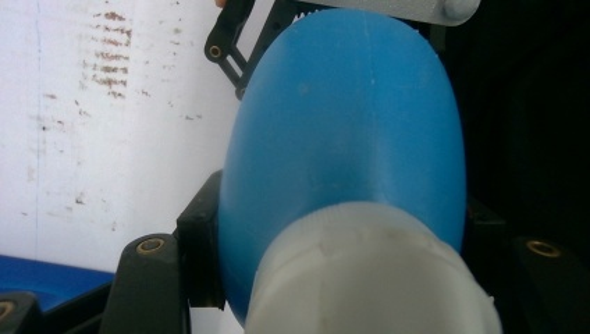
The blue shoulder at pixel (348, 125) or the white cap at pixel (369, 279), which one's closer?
It looks like the white cap is nearer.
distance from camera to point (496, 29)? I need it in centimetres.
I'd say 32.7cm.
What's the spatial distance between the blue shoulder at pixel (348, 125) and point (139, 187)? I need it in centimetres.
It comes to 28.3cm.
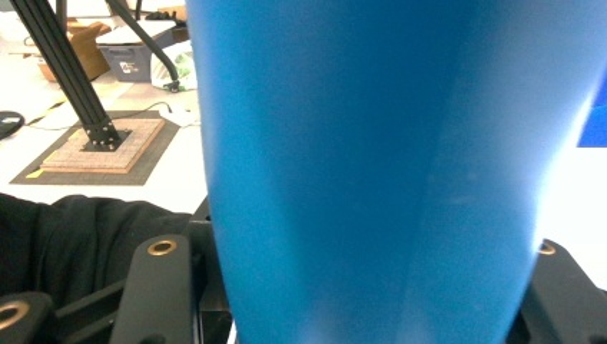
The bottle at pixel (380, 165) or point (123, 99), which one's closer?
It looks like the bottle at pixel (380, 165) is nearer.
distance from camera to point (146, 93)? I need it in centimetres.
I'd say 201.4cm.
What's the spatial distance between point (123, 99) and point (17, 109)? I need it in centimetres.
It comes to 63.3cm.
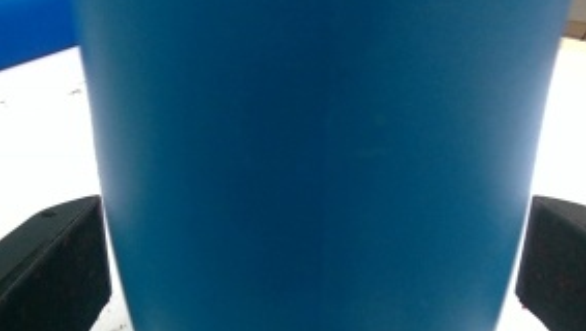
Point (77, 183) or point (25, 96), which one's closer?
It looks like point (77, 183) is nearer.
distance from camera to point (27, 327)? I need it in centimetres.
I'd say 6.2cm.
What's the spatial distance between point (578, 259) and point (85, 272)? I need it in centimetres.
It comes to 8.9cm.
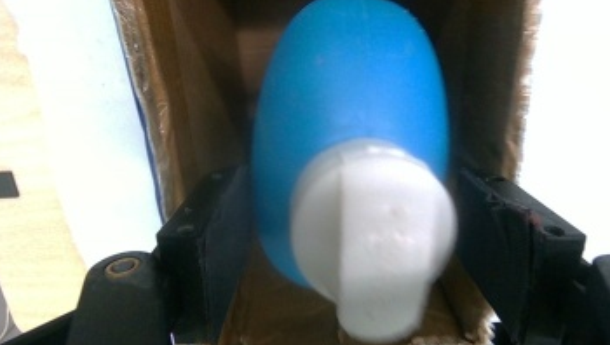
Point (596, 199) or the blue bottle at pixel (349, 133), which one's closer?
It looks like the blue bottle at pixel (349, 133) is nearer.
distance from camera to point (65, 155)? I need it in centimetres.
I'd say 26.8cm.
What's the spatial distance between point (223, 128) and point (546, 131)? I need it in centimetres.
It comes to 23.9cm.
